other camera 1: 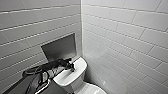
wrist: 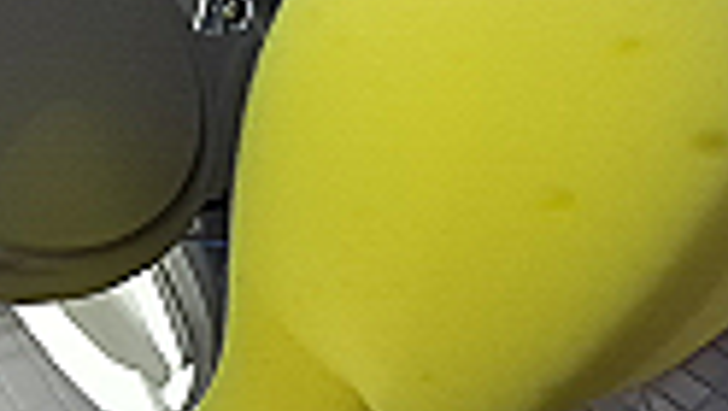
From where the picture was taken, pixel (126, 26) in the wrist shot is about 17 cm away.
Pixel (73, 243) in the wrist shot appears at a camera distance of 14 cm.
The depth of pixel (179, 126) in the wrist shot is 18 cm.
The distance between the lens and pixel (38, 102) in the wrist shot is 14 cm.
